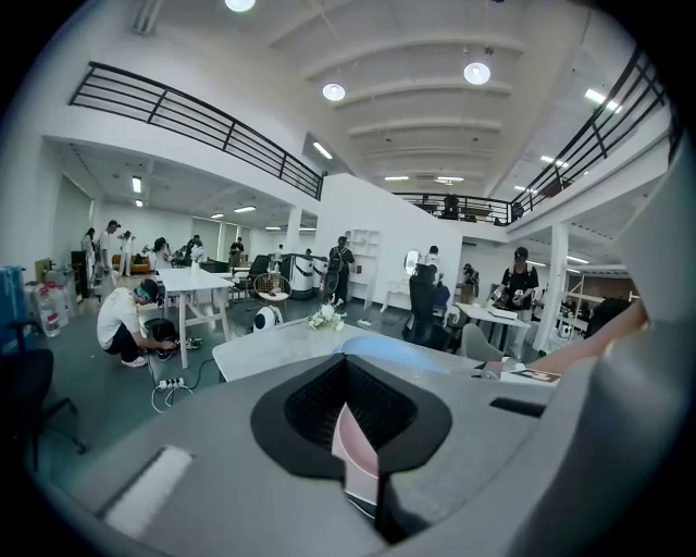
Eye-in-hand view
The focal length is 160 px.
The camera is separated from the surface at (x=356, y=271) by 424 centimetres.
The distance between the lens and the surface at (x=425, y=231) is 348 centimetres.
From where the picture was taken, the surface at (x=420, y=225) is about 352 centimetres away.
